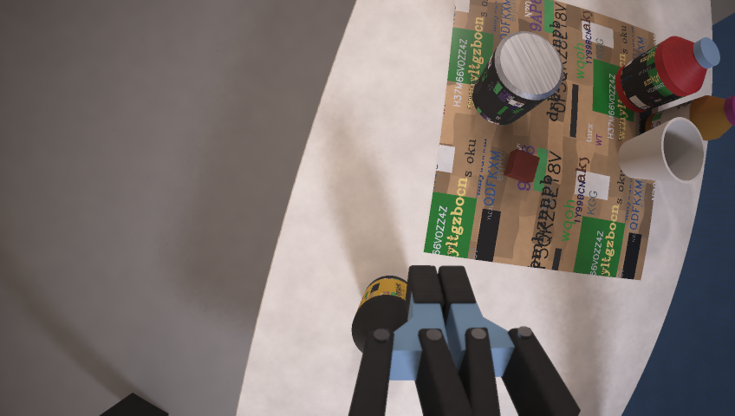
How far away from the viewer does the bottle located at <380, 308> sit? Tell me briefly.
Close to 31.5 cm.
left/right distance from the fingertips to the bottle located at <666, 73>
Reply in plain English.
Roughly 28.6 cm to the right for the bottle located at <666, 73>.
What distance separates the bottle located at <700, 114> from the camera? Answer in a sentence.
It's roughly 28.0 cm from the lens.
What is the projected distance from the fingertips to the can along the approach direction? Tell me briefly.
19.9 cm more.
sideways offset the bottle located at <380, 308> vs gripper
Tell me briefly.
1.5 cm to the left or so.
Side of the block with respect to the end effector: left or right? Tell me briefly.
Should be right.
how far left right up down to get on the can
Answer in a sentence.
Slide 10.1 cm to the right and 5.5 cm up.
